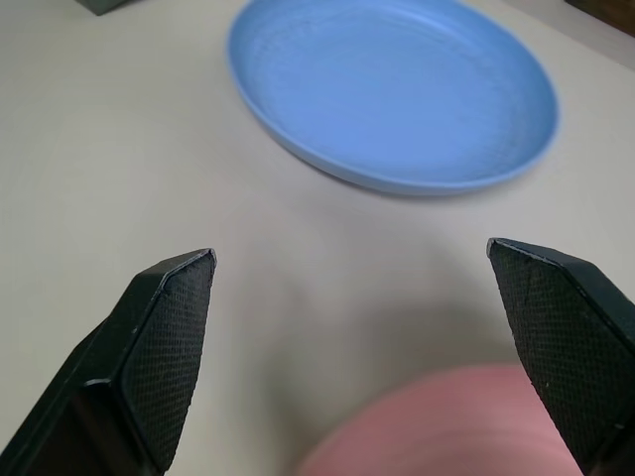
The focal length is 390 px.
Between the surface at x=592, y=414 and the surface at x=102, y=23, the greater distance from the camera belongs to the surface at x=102, y=23.
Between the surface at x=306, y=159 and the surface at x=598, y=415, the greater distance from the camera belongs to the surface at x=306, y=159.
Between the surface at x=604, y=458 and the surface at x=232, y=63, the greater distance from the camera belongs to the surface at x=232, y=63.
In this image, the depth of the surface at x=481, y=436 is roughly 13 centimetres.
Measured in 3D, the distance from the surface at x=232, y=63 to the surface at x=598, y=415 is 22 centimetres.
